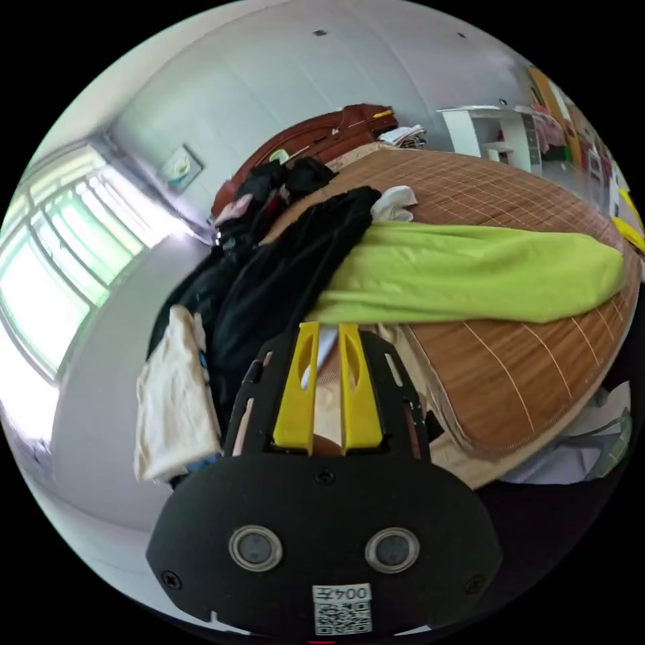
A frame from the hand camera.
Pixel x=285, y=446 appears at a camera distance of 5.9 cm.
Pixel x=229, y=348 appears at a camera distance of 39.9 cm.
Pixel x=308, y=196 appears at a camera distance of 123.9 cm.
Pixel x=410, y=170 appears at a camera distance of 67.7 cm.
